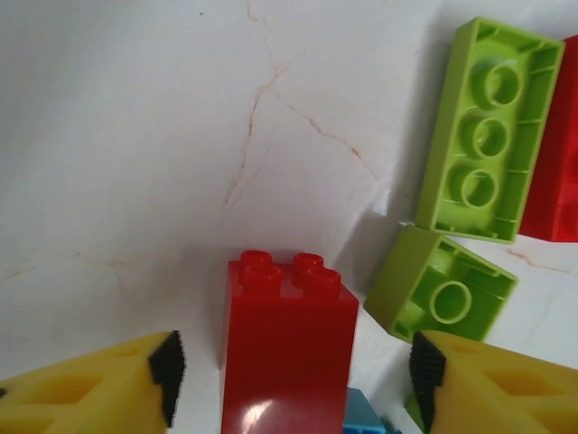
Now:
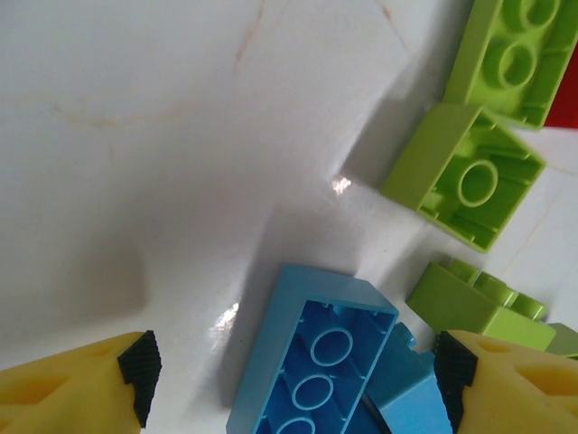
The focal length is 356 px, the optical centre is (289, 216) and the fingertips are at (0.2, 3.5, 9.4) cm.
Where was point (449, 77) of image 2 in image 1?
[419, 199]
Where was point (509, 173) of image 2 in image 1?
[486, 286]
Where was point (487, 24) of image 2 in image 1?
[443, 160]
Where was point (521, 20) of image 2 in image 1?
[476, 151]
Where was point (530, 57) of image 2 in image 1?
[492, 180]
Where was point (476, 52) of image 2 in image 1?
[436, 184]
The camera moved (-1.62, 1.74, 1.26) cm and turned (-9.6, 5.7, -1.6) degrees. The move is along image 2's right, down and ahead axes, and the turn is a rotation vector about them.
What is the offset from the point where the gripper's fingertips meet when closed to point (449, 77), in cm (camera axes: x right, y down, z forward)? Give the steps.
Match in image 1: (419, 199)
Lens distortion: small
With the camera's turn undone = (419, 199) rotated by (9.6, -5.7, 1.6) degrees = (384, 143)
Parallax in y = 143 − 77 = 66 px
Pixels from centre = 143 − 216 = -73 px
Depth = (focal length × move down − pixels from centre × move ahead) / parallax = (356 × 1.74 − (-73) × 1.26) / 66 = (619.44 − (-91.98)) / 66 = 711.42 / 66 = 10.8 cm
Right of the camera = (x − centre x) × depth / focal length = (449 − 289) × 10.8 / 356 = 4.9 cm
Down from the camera = (y − centre y) × depth / focal length = (77 − 216) × 10.8 / 356 = -4.2 cm
From the fingertips = (right, down, depth) − fingertips = (4.9, -4.2, 10.8) − (0.2, 3.5, 9.4) = (4.7, -7.7, 1.4) cm
Between the fingers? no
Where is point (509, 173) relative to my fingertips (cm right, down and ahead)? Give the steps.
Match in image 1: (486, 286)
Lens distortion: small
With the camera's turn undone = (486, 286) rotated by (9.6, -5.7, 1.6) degrees = (438, 228)
Parallax in x = 438 − 509 = -71 px
Pixels from centre = 438 − 289 = 149 px
Depth = (focal length × move right − pixels from centre × move ahead) / parallax = (356 × (-1.62) − 149 × 1.26) / (-71) = (-576.72 − 187.74) / (-71) = -764.46 / (-71) = 10.8 cm
Right of the camera = (x − centre x) × depth / focal length = (509 − 289) × 10.8 / 356 = 6.7 cm
Down from the camera = (y − centre y) × depth / focal length = (173 − 216) × 10.8 / 356 = -1.3 cm
From the fingertips = (right, down, depth) − fingertips = (6.7, -1.3, 10.8) − (0.2, 3.5, 9.4) = (6.5, -4.8, 1.4) cm
Between the fingers? no
